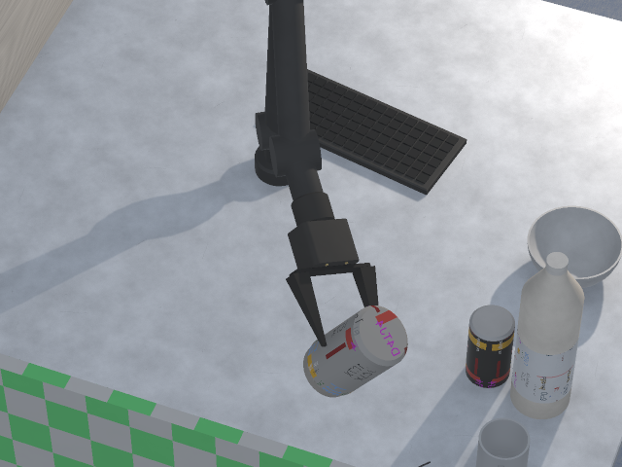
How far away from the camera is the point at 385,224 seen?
11.862ft

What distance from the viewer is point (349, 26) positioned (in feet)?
12.787

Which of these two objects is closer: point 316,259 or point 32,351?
point 316,259

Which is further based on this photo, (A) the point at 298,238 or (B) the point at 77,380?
(A) the point at 298,238

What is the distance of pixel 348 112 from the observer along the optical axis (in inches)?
147.51

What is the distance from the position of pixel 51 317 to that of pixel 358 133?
0.593 m

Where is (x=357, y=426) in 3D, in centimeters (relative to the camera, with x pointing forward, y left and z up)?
(336.6, -6.7, -28.0)

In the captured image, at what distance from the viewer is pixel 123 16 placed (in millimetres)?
3914

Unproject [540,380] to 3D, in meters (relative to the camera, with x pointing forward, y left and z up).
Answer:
(3.304, -0.328, -0.210)

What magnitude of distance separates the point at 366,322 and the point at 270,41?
0.486 meters

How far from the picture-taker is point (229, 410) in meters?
3.385

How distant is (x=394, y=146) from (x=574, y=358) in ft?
1.845

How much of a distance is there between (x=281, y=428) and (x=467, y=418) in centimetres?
27.2

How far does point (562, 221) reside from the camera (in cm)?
357.1

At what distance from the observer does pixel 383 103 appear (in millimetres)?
3764

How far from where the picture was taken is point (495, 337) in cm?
331.8
